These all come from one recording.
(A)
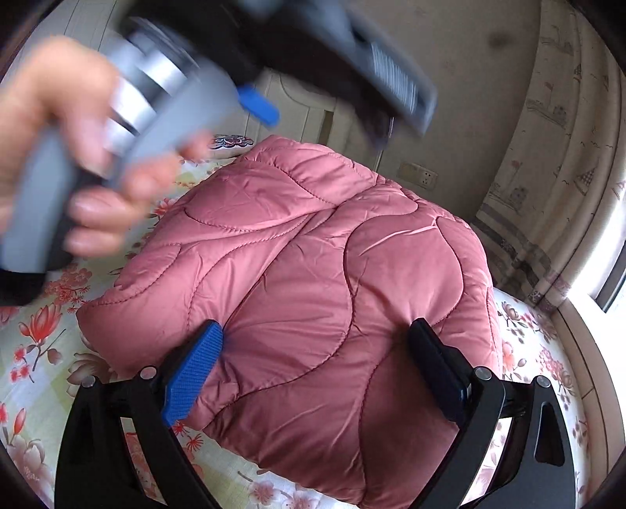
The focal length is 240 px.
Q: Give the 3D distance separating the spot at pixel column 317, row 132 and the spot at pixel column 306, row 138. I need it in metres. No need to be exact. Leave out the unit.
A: 0.07
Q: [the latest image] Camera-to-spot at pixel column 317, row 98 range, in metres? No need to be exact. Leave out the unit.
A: 1.01
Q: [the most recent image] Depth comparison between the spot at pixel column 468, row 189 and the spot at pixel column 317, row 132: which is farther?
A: spot at pixel column 317, row 132
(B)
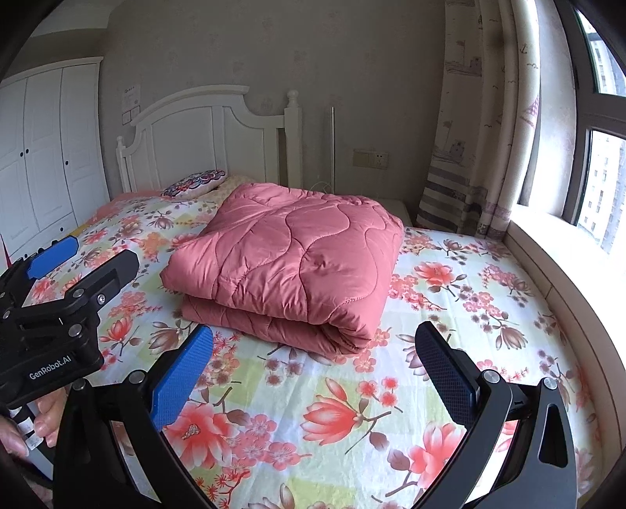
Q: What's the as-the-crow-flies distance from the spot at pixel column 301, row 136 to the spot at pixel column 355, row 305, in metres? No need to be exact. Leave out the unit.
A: 1.22
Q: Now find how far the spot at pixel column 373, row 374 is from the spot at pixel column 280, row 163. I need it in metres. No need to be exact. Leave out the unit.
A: 1.29
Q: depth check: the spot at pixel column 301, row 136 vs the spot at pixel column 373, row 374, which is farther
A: spot at pixel column 301, row 136
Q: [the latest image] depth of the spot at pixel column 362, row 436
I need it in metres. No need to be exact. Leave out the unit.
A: 0.17
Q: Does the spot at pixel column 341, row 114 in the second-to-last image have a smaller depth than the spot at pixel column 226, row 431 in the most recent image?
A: No.
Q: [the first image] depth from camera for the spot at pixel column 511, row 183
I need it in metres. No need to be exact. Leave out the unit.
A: 0.60
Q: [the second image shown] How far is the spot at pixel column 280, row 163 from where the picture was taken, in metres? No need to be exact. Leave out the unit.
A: 1.31
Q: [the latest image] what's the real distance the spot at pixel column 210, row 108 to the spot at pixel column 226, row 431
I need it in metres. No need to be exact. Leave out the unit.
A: 1.61
